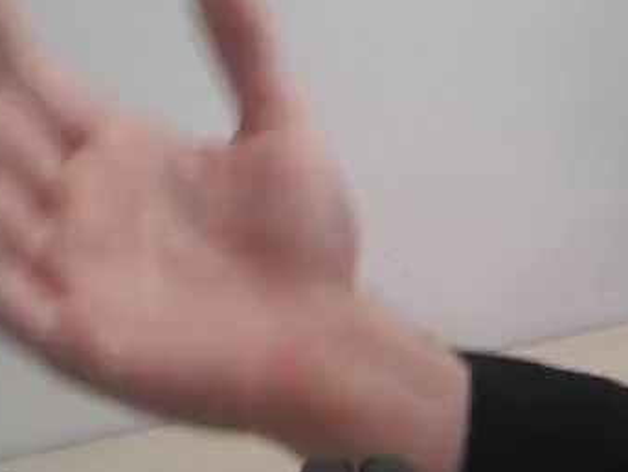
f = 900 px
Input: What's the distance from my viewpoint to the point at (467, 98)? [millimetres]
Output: 631 millimetres
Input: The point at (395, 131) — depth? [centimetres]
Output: 63.6 centimetres
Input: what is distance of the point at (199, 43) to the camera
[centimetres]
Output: 60.0 centimetres
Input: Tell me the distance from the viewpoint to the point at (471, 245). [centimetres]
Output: 67.7 centimetres
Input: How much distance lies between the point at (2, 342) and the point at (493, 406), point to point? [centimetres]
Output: 50.0 centimetres
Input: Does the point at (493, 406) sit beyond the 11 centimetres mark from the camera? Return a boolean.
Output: True
